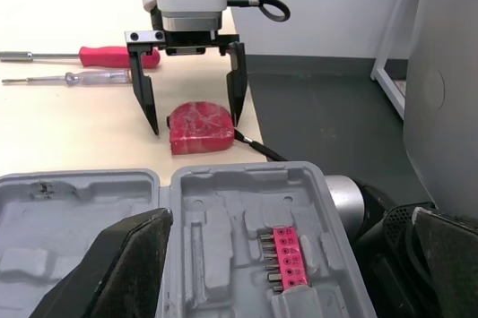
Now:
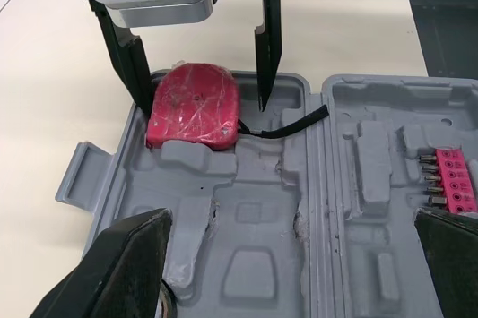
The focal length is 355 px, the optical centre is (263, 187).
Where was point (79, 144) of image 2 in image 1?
out of view
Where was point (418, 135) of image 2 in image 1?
[257, 217]
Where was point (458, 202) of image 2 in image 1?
[290, 277]
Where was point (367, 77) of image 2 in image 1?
[212, 167]
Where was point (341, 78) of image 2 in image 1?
[189, 170]
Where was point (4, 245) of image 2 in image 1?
out of view
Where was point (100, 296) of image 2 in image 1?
on the gripper
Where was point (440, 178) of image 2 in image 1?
[276, 255]
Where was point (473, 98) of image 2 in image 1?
[305, 177]
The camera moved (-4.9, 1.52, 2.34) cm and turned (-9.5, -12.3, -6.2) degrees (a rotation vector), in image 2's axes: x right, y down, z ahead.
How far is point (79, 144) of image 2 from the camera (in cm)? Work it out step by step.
Match in image 1: out of view, so can't triangulate
Depth ≈ 20.2 cm
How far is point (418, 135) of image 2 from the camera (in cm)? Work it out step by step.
Match in image 1: (257, 217)
Lens distortion: small
Without the rotation = (257, 217) rotated by (9.5, 12.3, 6.2) degrees = (334, 161)
Shift in x = 334 − 418 = -84 px
Pixels from centre = 334 − 263 = 71 px
Depth = (focal length × move right − pixels from centre × move ahead) / shift = (355 × (-4.9) − 71 × 2.34) / (-84) = (-1739.5 − 166.14) / (-84) = -1905.64 / (-84) = 22.7 cm
